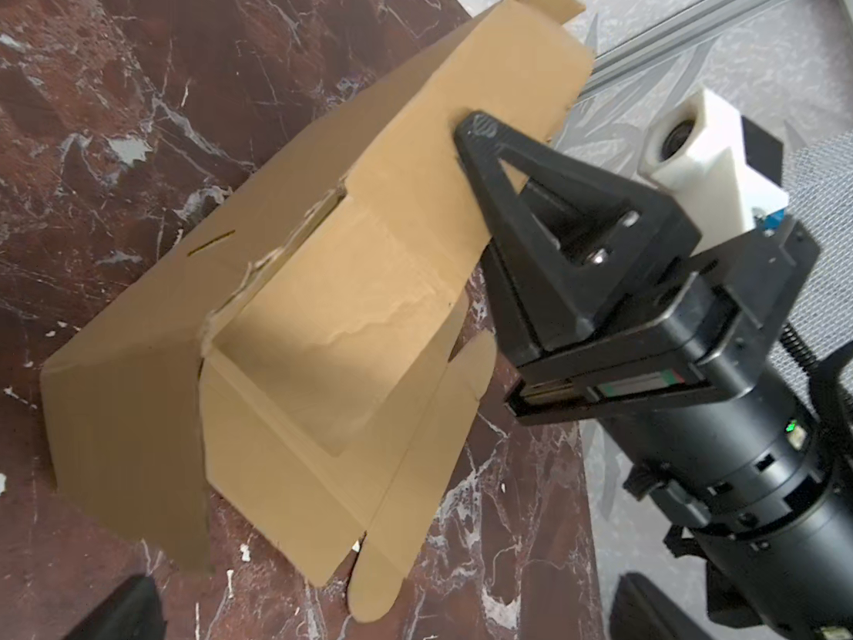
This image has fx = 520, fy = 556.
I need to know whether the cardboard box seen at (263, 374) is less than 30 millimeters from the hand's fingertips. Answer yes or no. no
